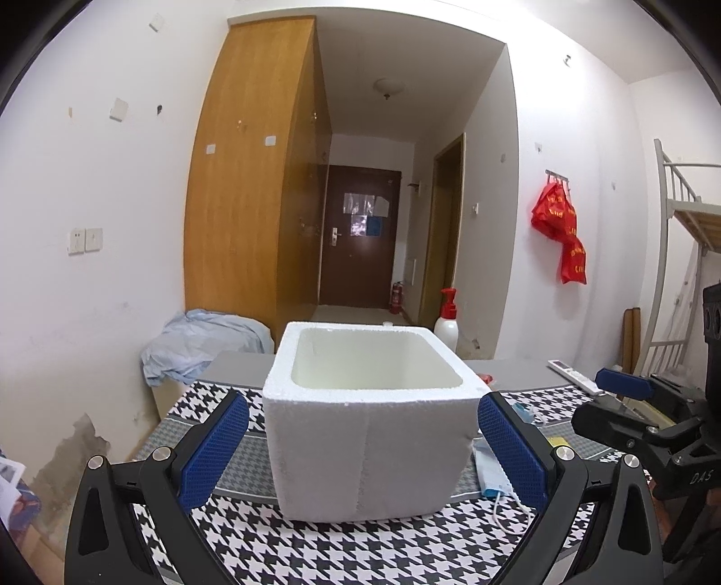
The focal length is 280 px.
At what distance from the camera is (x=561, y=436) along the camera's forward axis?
1.146 ft

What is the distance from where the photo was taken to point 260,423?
37.3 centimetres

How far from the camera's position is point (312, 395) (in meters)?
0.18

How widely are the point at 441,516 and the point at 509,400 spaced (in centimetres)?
31.9

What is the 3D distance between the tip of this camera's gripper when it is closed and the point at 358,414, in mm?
65

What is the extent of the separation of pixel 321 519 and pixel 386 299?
3.94 metres

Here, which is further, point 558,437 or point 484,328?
point 484,328

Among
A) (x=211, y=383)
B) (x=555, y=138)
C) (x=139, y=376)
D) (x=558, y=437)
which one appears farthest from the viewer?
(x=555, y=138)

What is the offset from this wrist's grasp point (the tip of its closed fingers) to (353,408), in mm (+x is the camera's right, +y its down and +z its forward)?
(-6, 31, 52)

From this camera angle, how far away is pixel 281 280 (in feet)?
5.16

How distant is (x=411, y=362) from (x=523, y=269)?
1371mm

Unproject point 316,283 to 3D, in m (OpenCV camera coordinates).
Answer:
(-0.615, -0.390, 3.650)

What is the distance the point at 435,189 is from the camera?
104.90 inches

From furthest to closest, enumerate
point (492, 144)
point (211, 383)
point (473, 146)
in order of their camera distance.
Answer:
point (473, 146), point (492, 144), point (211, 383)

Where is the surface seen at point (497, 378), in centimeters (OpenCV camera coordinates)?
(30.8, 15.0, 56.9)

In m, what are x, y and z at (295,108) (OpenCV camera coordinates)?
(-0.378, -1.156, 1.221)

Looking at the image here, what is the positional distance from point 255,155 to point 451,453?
154.8 centimetres

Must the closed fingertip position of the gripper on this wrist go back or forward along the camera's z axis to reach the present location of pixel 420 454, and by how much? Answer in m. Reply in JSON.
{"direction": "forward", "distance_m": 0.074}

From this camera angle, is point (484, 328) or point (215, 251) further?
point (484, 328)

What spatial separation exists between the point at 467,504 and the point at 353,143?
13.856 ft

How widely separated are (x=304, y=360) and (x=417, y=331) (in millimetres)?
144

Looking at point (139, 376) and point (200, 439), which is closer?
point (200, 439)

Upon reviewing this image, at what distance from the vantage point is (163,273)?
115.9 cm

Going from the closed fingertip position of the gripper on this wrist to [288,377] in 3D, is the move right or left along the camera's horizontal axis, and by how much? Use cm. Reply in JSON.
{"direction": "left", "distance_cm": 5.7}

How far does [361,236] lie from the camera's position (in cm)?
385.7

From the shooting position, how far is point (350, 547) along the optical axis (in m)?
0.20

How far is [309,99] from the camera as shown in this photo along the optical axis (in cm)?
150.7
